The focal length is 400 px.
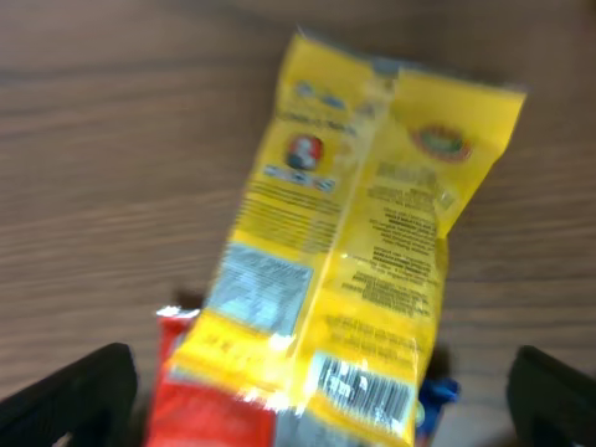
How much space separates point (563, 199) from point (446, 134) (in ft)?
0.224

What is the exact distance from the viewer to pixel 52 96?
234 millimetres

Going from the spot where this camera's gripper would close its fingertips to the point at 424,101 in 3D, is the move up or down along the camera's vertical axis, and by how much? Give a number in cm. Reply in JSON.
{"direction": "up", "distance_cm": 9.2}

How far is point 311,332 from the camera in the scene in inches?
6.52

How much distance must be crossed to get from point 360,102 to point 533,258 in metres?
0.114

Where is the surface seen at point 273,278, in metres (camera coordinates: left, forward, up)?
(0.010, 0.176, -0.024)

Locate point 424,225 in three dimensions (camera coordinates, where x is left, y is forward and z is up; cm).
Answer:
(-5.3, 16.6, -0.1)

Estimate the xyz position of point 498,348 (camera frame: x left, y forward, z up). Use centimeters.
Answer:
(-9.9, 19.3, -6.1)

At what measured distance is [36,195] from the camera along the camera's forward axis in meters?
0.235

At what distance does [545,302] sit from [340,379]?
0.110 m

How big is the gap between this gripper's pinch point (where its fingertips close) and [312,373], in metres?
0.074

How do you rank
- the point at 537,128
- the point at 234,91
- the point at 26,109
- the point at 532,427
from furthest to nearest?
1. the point at 26,109
2. the point at 234,91
3. the point at 537,128
4. the point at 532,427

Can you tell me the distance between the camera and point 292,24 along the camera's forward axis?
212 millimetres

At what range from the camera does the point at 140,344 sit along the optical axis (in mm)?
223

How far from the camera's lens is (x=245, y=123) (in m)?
0.215

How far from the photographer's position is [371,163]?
17.9 cm

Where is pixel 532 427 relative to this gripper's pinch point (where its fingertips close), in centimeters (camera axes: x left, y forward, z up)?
(-4.6, -1.2, -1.0)

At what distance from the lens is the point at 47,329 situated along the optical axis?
23.3 cm

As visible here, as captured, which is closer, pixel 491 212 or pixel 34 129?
pixel 491 212

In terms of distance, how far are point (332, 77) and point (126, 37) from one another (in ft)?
0.391

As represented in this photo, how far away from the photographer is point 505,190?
193 mm

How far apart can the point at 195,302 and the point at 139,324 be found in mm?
35

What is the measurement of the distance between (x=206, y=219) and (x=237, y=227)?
3.6 cm

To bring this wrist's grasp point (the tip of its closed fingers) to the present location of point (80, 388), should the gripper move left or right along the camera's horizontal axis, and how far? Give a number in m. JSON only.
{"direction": "left", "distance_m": 0.045}

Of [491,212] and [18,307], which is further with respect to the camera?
[18,307]

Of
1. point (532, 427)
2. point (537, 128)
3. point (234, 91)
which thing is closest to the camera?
point (532, 427)
